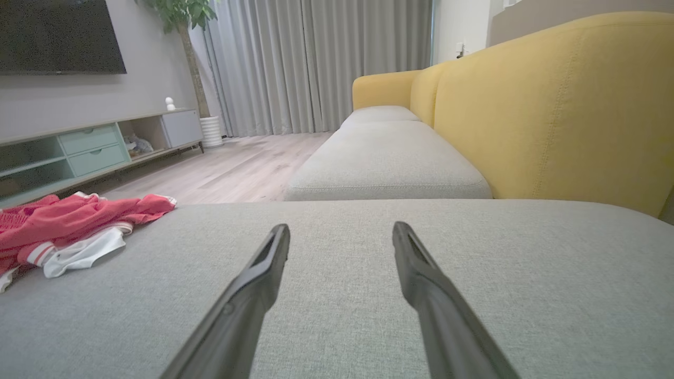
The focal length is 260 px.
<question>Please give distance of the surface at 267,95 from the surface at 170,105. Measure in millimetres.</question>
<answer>About 1331 mm, straight-line.</answer>
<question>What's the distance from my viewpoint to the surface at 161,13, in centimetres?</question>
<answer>267.0 cm, roughly.</answer>
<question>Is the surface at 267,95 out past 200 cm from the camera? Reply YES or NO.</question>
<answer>YES.</answer>
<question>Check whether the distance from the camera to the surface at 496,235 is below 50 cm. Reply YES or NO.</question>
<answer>YES.</answer>
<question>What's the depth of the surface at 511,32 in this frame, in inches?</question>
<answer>Around 49.1 in.</answer>
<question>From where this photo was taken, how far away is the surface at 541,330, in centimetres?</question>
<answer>20.5 cm.</answer>
